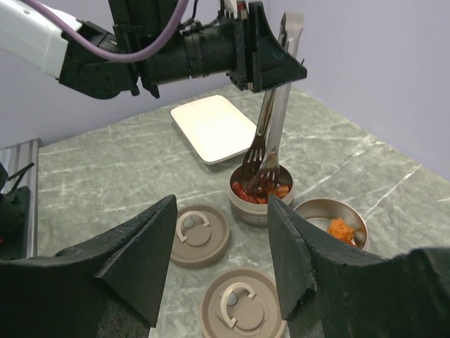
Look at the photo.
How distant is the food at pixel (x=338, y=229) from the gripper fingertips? Roughly 31.0 cm
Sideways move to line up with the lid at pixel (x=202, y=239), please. 4.0 cm left
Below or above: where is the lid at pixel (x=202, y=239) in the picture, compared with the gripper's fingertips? Below
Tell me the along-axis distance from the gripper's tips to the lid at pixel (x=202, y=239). Roughly 11.2 cm
